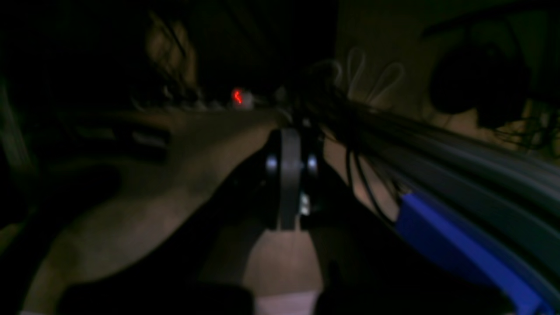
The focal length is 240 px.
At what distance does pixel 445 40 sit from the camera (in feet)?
1.10

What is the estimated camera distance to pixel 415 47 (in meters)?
0.33
